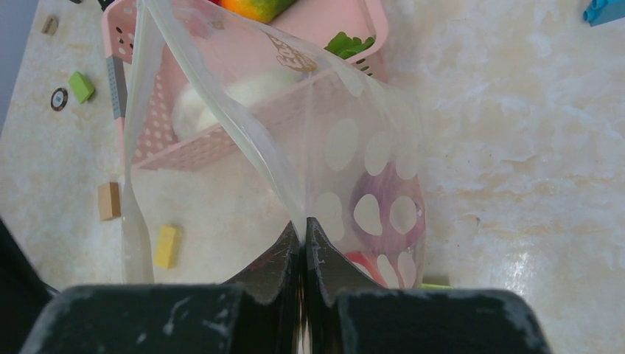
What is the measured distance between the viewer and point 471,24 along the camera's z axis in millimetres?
303

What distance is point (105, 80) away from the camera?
49.2 centimetres

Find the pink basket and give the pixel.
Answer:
(372, 22)

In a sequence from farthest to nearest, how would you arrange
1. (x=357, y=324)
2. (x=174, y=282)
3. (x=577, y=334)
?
(x=174, y=282) → (x=577, y=334) → (x=357, y=324)

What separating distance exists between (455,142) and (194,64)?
0.824 ft

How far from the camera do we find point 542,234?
0.855 feet

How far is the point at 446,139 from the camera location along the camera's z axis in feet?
0.98

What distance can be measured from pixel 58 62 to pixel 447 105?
63.0cm

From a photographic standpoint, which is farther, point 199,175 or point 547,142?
point 199,175

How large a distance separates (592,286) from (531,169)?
0.328 ft

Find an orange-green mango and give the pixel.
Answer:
(253, 8)

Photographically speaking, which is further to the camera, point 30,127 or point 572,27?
point 30,127

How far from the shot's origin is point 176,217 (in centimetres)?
40.5

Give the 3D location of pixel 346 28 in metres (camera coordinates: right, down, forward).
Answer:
(0.037, -0.164, 0.346)

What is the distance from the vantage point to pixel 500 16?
0.964 feet

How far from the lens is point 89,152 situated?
0.48 m

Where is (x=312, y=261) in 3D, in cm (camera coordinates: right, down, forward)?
(0.0, 2.5, 9.6)

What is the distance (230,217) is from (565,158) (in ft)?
1.09

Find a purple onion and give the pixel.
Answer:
(387, 210)

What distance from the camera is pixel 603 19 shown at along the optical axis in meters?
0.26
